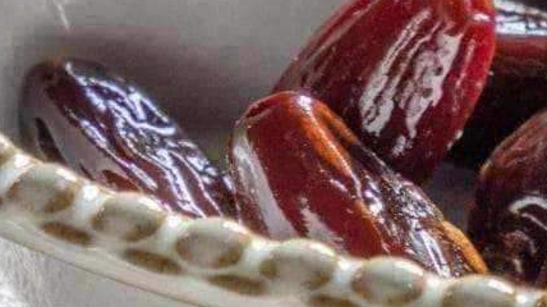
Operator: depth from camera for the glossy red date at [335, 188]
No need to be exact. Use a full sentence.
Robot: The estimated depth of the glossy red date at [335, 188] from the camera is 39 cm.
